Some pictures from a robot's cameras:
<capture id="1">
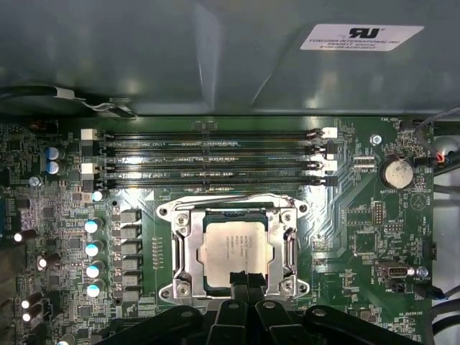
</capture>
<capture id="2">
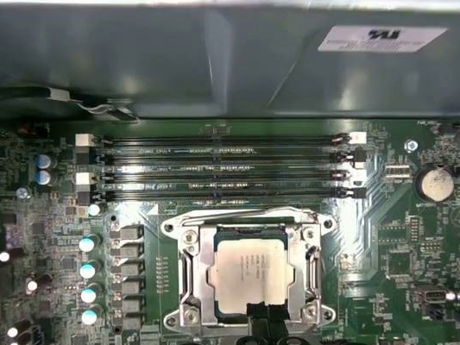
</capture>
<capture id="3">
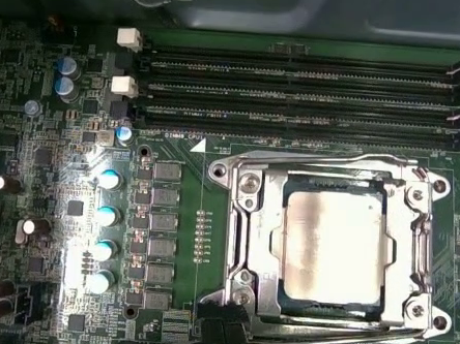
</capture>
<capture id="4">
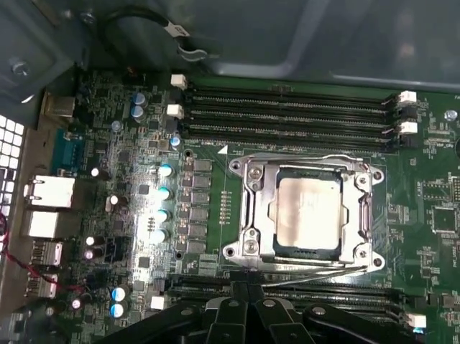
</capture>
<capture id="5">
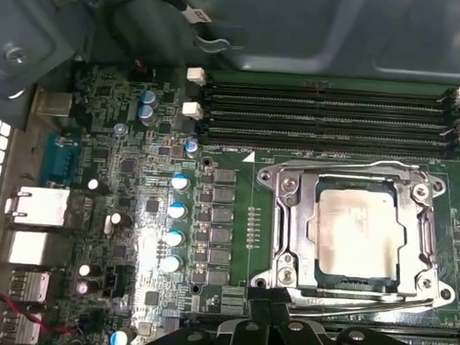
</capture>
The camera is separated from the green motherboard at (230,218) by 18.1 centimetres.
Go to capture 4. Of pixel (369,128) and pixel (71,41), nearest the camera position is pixel (71,41).
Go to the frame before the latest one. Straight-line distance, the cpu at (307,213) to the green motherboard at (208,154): 7.5 centimetres.
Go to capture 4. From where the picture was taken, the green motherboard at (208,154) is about 19.3 centimetres away.
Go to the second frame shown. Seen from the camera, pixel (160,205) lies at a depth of 20.4 centimetres.
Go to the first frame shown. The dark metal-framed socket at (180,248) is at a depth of 18.9 centimetres.
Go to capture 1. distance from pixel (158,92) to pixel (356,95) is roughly 10.6 centimetres
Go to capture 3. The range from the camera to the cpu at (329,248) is 17.0 centimetres.
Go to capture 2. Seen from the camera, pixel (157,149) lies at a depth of 20.3 centimetres.
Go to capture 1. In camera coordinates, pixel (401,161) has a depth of 19.6 centimetres.
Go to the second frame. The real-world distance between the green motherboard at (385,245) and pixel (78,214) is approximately 18.6 centimetres.
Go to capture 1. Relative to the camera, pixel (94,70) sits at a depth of 11.7 centimetres.
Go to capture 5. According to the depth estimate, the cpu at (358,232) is 17.5 centimetres from the camera.
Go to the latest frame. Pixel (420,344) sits 16.7 centimetres from the camera.
